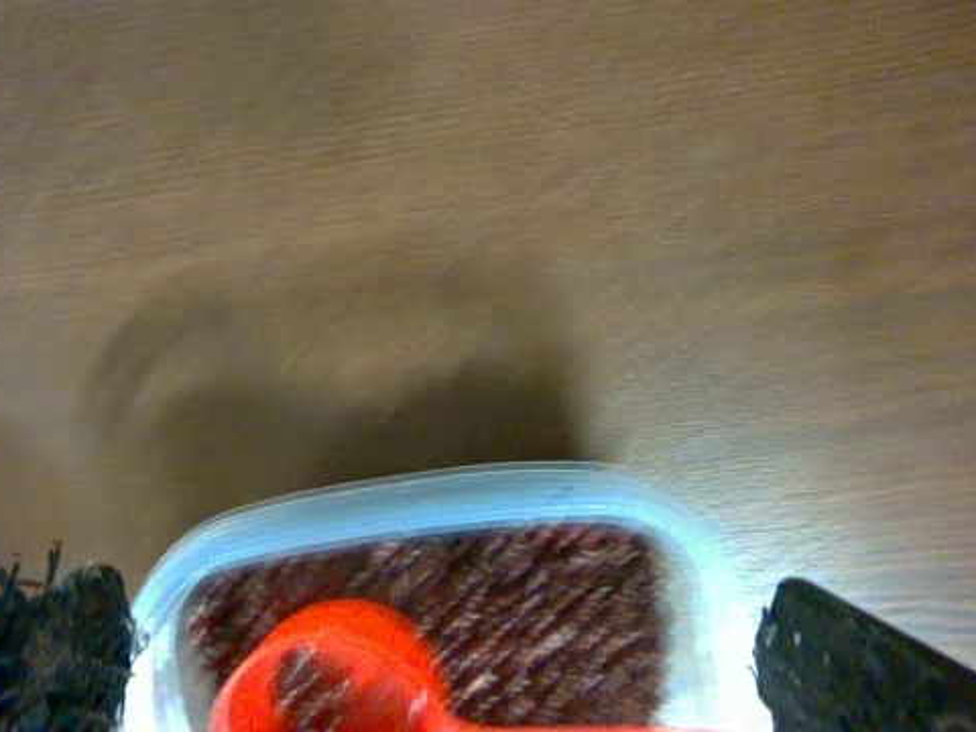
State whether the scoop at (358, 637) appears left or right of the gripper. Left.
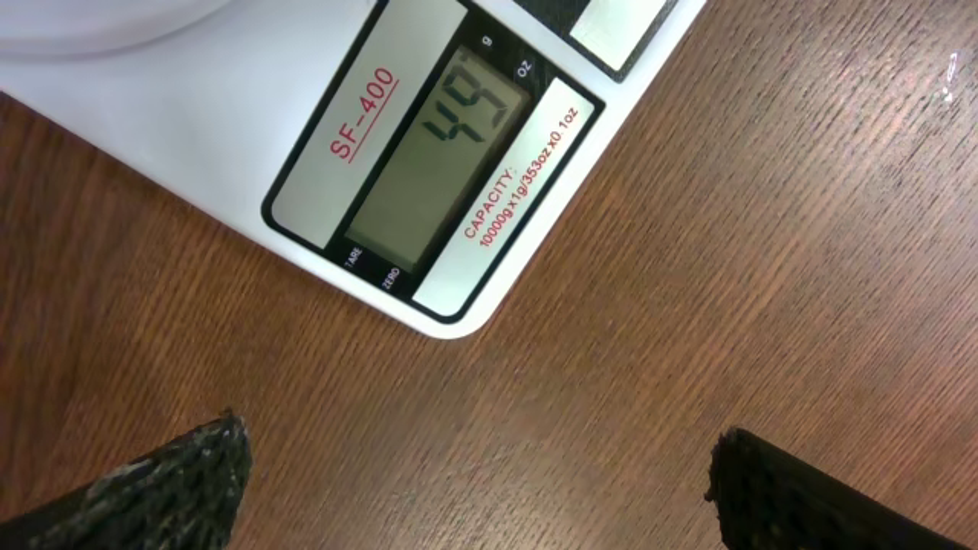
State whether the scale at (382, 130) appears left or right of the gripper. Left.
